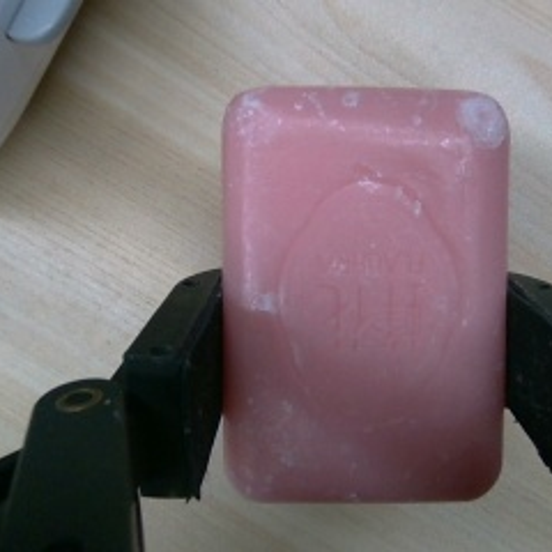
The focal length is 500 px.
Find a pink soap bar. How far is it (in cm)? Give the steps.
Pixel: (366, 166)
Opposite edges: (365, 90), (365, 500)
Apparent size = 500 - 90 = 410 px
Physical size ≈ 6.8 cm
Distance from the camera = focal length * physical size / apparent size = 500 * 6.8 / 410 = 8.3 cm
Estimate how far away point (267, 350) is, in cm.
8.2
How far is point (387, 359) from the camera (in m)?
0.082
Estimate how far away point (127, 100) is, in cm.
13.8
